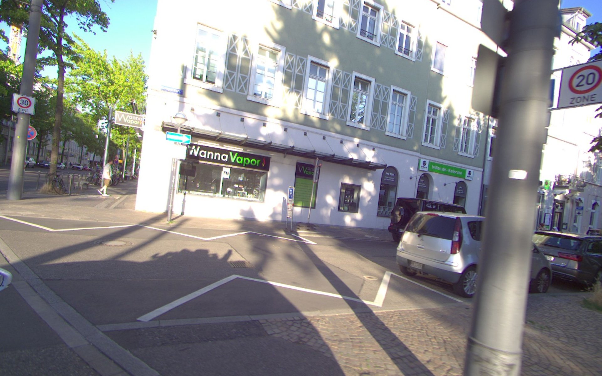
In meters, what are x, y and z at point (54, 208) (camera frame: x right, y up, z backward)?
(-8.16, -0.37, -10.19)

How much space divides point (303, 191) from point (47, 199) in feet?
34.9

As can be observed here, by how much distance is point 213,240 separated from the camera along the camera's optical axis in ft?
28.5

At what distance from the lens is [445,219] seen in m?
6.24

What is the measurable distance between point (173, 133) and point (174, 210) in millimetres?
3397

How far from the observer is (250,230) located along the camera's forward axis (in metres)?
11.4

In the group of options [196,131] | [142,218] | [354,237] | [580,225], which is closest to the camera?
[142,218]

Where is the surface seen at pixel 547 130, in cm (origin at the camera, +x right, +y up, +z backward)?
(156, 40, -197)

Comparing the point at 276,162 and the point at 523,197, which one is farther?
the point at 276,162

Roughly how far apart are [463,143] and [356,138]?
353 inches

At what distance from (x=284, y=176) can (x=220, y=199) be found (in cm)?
314

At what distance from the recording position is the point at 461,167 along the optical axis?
66.0ft

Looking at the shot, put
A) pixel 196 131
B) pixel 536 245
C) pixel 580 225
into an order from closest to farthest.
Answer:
1. pixel 536 245
2. pixel 196 131
3. pixel 580 225

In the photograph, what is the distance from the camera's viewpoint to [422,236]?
20.9 ft

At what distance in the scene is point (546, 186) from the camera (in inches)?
78.3

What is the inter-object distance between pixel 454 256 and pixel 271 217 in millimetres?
9675

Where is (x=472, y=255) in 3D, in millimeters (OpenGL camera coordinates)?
(3198, -1064, -5828)

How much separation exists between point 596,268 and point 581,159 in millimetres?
25456

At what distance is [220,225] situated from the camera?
11594 mm

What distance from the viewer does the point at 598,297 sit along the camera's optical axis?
20.1 ft

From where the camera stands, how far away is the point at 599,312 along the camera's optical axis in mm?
5569
